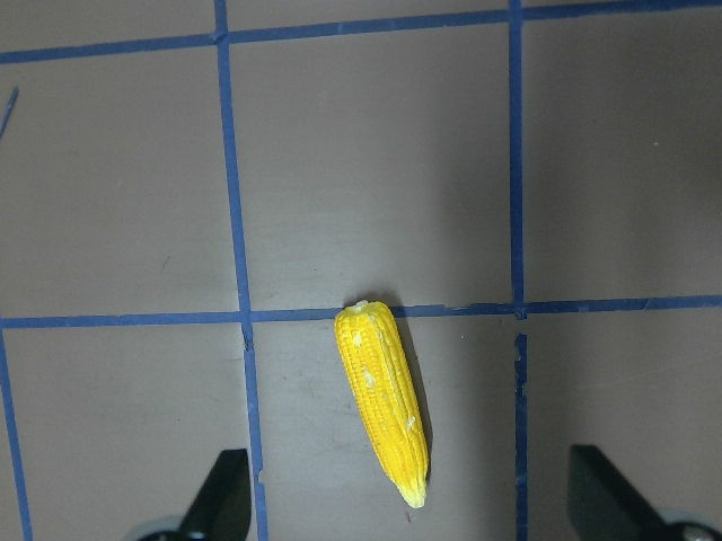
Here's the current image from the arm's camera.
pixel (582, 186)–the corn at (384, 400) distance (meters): 0.233
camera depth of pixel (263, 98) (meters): 0.432
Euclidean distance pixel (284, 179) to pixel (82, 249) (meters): 0.193
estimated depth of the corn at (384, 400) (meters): 0.411
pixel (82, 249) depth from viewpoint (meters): 0.463
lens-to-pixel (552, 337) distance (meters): 0.439
